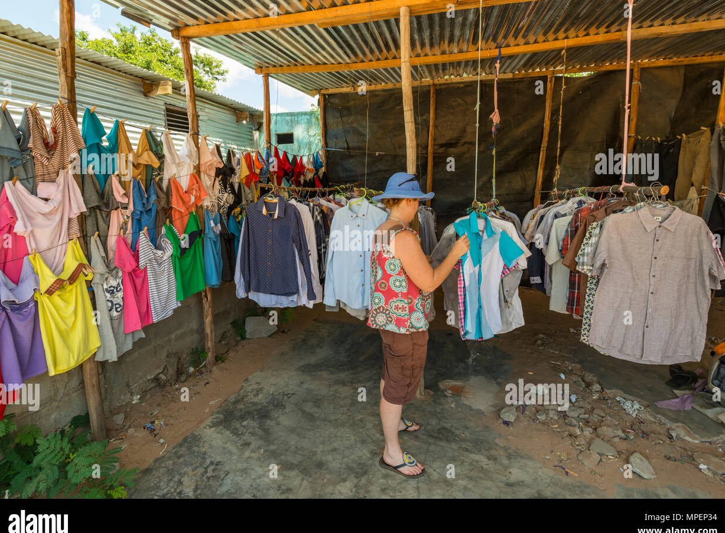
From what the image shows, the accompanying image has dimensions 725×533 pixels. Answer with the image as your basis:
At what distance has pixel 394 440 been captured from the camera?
309 centimetres

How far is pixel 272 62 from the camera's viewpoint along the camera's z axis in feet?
21.4

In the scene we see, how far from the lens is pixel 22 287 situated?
9.26 feet

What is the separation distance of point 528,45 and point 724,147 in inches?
110

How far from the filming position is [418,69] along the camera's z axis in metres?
6.97

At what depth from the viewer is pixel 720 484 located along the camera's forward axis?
2.90 meters

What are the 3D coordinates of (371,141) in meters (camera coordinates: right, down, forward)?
(0.21, -2.72, 8.30)

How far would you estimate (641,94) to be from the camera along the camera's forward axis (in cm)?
674

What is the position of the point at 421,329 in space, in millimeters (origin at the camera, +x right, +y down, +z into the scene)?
(448, 476, 2878)

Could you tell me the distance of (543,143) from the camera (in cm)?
722

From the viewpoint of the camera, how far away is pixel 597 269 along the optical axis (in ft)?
10.4

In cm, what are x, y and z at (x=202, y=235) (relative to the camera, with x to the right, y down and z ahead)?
(-194, -38, 461)

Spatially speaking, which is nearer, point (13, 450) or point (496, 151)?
point (13, 450)

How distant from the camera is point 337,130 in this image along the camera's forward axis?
8505 mm

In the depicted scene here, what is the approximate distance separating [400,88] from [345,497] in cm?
772

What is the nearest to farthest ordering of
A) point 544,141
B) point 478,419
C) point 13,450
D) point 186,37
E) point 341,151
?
point 13,450 → point 478,419 → point 186,37 → point 544,141 → point 341,151

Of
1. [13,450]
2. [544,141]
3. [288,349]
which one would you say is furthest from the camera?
[544,141]

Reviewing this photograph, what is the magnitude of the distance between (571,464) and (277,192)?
180 inches

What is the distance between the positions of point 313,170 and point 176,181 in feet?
11.3

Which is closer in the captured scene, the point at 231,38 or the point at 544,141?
the point at 231,38

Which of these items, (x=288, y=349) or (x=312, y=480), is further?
(x=288, y=349)

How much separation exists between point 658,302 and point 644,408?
155 centimetres

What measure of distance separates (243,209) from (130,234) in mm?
1680
